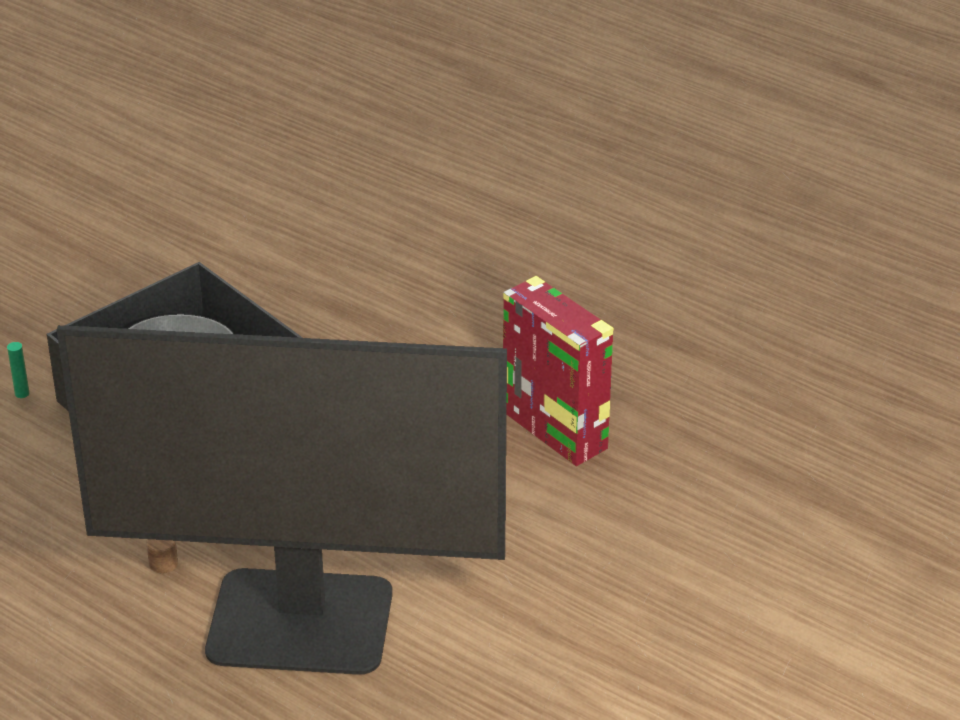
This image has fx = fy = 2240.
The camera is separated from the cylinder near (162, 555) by 9.4 feet.
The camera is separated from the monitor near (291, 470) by 8.7 feet.
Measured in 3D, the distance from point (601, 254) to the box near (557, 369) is 1.6 feet.
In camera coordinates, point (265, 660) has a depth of 9.0 feet.
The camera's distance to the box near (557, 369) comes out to 9.8 feet.
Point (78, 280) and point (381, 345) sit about 3.3 feet from each other.
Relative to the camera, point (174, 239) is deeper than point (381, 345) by 3.1 feet.
